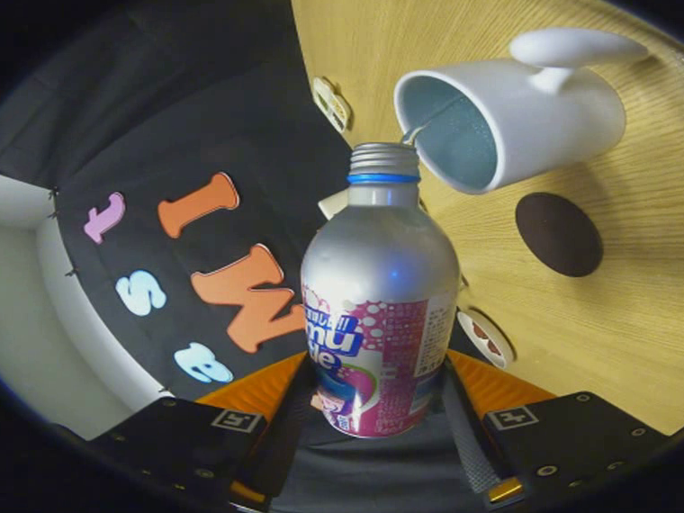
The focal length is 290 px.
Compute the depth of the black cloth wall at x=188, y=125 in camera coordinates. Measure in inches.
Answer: Approx. 24.7in.
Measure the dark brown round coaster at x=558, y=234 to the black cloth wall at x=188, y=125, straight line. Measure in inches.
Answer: Approx. 32.2in.
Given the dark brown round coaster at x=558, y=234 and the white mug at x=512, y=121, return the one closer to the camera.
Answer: The white mug.
